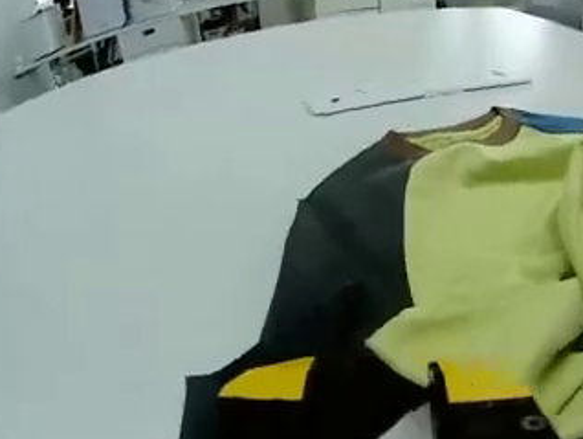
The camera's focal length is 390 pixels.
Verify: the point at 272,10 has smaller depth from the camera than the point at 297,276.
No
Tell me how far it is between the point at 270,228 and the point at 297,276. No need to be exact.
6 centimetres
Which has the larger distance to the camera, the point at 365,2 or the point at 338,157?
The point at 365,2
